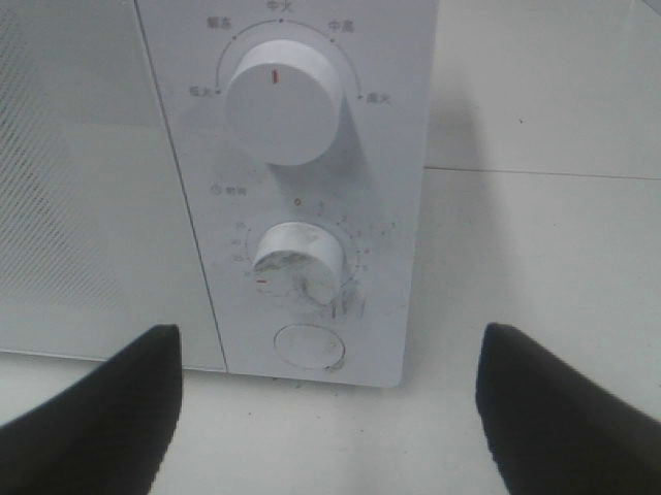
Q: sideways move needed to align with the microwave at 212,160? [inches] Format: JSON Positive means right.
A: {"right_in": -1.7}
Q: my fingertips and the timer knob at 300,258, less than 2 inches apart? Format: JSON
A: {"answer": false}
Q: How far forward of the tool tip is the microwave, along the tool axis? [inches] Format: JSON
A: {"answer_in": 3.6}
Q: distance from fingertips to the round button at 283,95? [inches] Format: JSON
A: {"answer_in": 3.2}
